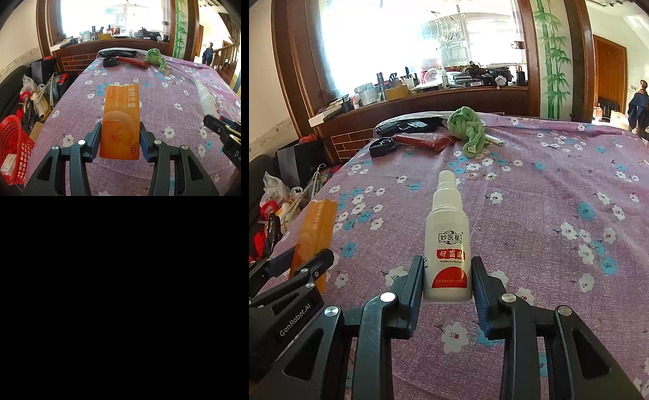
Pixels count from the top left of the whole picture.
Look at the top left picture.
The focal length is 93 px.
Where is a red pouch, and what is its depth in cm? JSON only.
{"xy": [134, 61], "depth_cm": 35.9}
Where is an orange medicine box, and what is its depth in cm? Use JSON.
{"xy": [121, 119], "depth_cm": 10.8}
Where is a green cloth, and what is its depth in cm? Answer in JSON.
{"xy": [156, 59], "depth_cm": 35.7}
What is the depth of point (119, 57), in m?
0.387
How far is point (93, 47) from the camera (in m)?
0.677
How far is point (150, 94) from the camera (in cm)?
23.1
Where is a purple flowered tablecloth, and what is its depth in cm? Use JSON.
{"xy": [173, 93], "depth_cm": 23.2}
